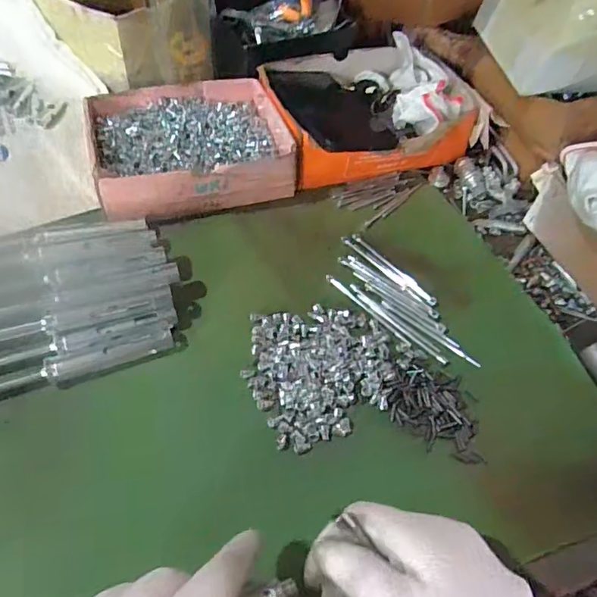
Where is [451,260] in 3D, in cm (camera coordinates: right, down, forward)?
(13.5, -3.3, 44.7)

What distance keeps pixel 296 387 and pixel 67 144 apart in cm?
35.8

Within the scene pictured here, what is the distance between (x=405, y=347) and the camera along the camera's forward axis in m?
0.392

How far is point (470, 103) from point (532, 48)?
90 mm

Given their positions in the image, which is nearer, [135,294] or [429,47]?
[135,294]

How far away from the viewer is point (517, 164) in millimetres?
502

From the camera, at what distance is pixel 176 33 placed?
48.8 cm

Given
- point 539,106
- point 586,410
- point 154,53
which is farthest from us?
point 154,53

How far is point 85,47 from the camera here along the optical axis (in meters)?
0.541

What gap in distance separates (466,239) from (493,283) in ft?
0.171

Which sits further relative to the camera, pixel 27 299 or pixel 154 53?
pixel 154 53

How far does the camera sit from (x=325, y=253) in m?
0.449

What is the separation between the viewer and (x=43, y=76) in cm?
59.5

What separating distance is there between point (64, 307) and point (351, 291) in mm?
222

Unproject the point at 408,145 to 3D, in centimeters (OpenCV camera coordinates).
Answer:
(10.4, -14.4, 47.8)

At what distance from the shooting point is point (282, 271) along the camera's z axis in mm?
436

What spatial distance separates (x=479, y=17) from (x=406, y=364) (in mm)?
347

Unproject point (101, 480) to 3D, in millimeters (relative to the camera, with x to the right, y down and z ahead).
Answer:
(-138, 128, 355)

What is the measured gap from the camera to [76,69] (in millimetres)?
567

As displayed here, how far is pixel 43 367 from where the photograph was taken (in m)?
0.352

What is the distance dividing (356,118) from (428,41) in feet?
0.392

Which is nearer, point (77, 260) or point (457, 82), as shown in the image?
point (77, 260)

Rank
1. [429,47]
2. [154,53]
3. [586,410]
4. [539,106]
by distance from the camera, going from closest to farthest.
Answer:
[586,410]
[539,106]
[154,53]
[429,47]
